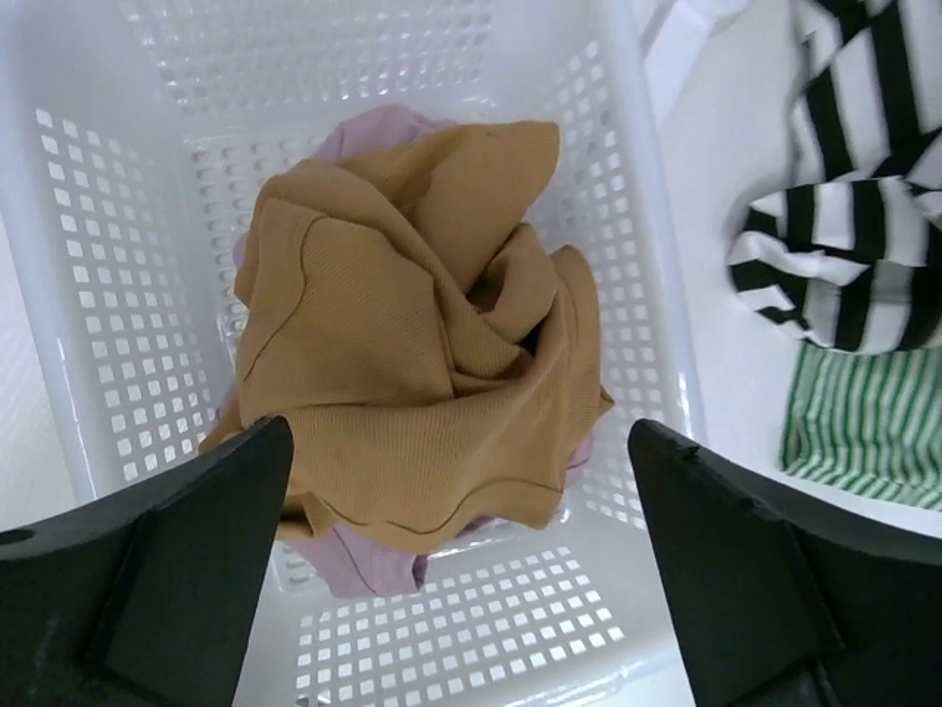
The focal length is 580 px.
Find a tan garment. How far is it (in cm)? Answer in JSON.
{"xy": [393, 280], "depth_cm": 20.6}
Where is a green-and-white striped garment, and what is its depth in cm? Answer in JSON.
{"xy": [864, 413], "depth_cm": 38.8}
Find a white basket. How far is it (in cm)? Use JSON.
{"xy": [152, 111], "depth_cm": 28.3}
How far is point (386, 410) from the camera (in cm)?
20.7
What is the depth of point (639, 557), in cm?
30.9
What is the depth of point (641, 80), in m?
0.256
